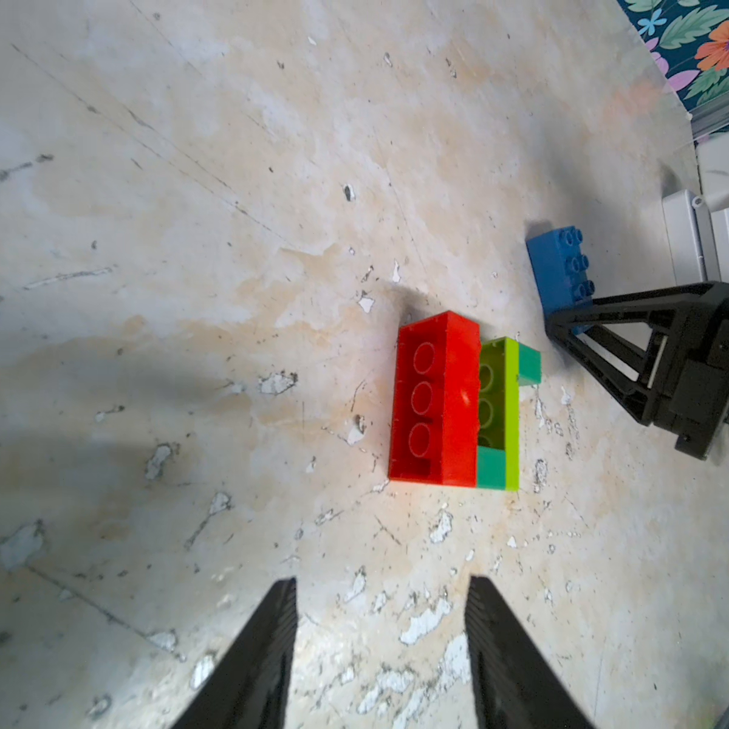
With respect to the fingers, the blue brick at (x=560, y=264) is located on the right.
The distance between the lens and the blue brick at (x=560, y=264) is 10.2 inches.
In the eye-in-hand camera, the up/down gap between the gripper's aim and the blue brick at (x=560, y=264) is 1.0 inches up.
